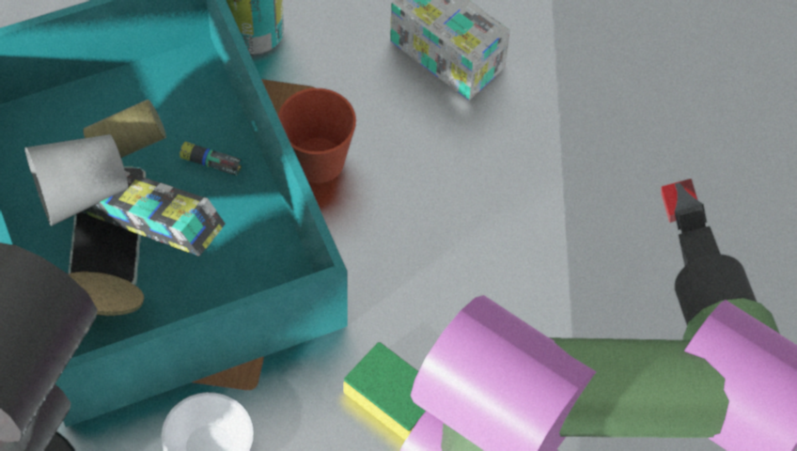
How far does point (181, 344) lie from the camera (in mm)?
1681

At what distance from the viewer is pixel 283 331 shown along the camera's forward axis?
1.74 metres

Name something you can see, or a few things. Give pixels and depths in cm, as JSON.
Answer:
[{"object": "sponge", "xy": [385, 389], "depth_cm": 172.6}, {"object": "cylinder", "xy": [131, 128], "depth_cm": 177.5}]

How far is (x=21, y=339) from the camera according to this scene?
1289 mm

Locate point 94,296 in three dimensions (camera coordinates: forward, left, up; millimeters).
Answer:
(1745, 302, -71)

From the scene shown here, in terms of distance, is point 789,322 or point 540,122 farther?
point 789,322

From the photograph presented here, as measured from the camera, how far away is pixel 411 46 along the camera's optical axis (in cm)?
194.4

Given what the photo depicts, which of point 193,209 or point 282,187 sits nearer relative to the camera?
point 193,209

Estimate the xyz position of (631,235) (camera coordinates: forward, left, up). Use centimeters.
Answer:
(284.0, -37.7, -1.6)

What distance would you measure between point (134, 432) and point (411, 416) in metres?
0.27

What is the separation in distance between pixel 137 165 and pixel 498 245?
39.6cm

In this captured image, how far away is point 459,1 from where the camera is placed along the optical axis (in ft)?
6.28

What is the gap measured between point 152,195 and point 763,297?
134.2cm

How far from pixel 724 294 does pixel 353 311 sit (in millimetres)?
422

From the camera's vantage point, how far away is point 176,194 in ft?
5.67

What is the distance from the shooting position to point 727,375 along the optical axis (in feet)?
4.78

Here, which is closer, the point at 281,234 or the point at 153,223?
the point at 153,223

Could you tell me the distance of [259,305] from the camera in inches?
66.06
